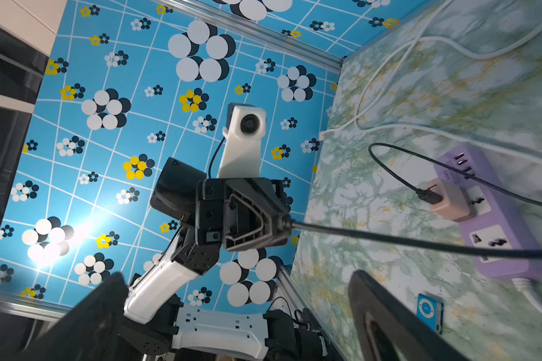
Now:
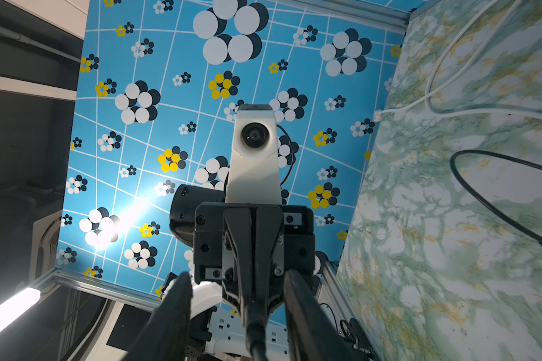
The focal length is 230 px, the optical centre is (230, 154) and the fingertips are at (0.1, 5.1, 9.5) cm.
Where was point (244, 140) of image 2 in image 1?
[241, 127]
